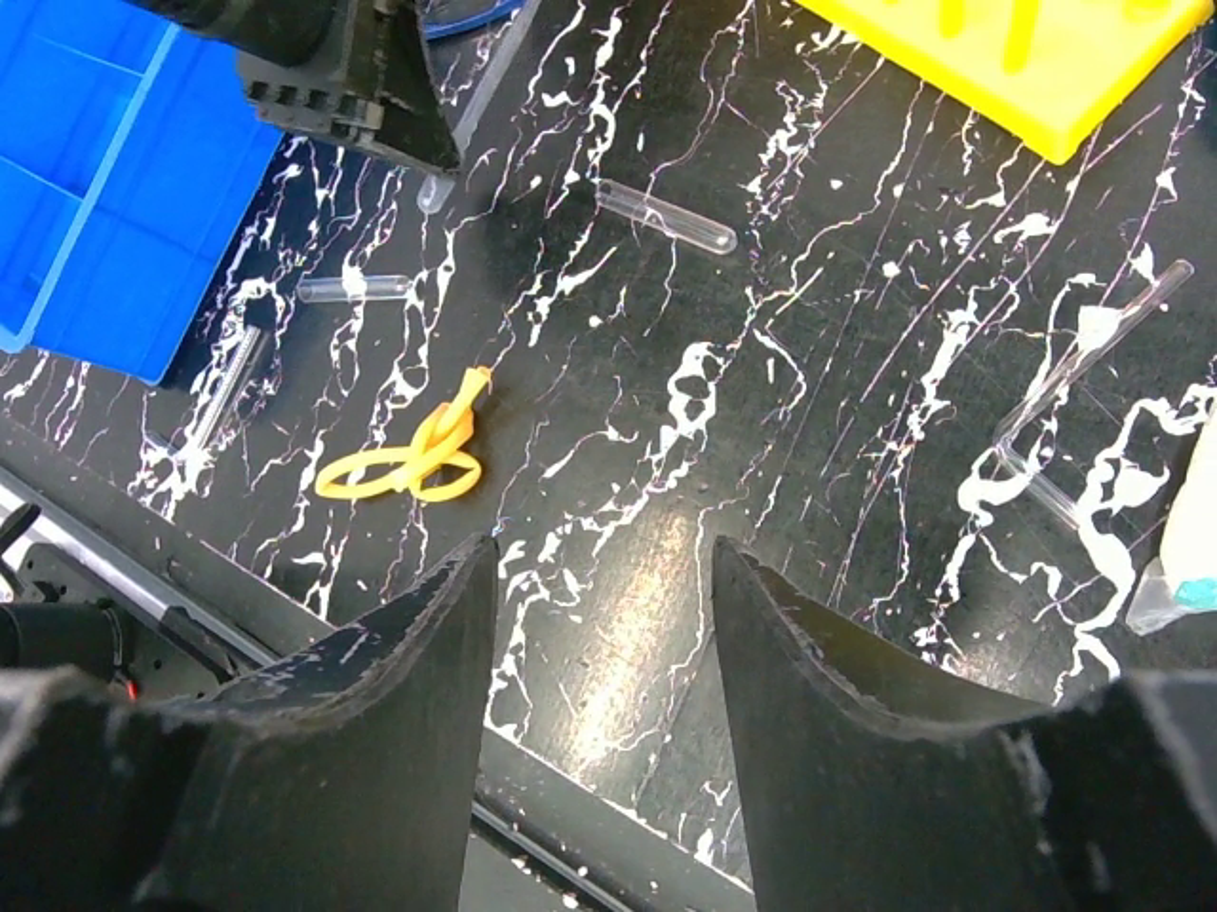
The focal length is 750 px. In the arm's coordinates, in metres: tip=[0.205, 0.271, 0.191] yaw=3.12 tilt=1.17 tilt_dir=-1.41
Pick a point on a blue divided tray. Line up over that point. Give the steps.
Blue divided tray: pixel (137, 151)
Where the gripper would land: (787, 609)
Error right in the picture ≈ -0.314 m
Error up in the picture ≈ 0.251 m
Picture right, in the arm's axes = (cos(yaw), sin(yaw)) = (cos(3.12), sin(3.12)) = (-1.000, 0.022)
Picture up, in the arm's axes = (-sin(yaw), cos(yaw)) = (-0.022, -1.000)
Move = error right × picture right + error up × picture up = -0.314 × (-1.000, 0.022) + 0.251 × (-0.022, -1.000) = (0.308, -0.258) m
Target = tip + move = (0.205, 0.271) + (0.308, -0.258) = (0.513, 0.013) m
Length of the move = √(0.308² + (-0.258)²) = 0.402 m
Lined up already (within 0.02 m)? 0.402 ≥ 0.02, so no
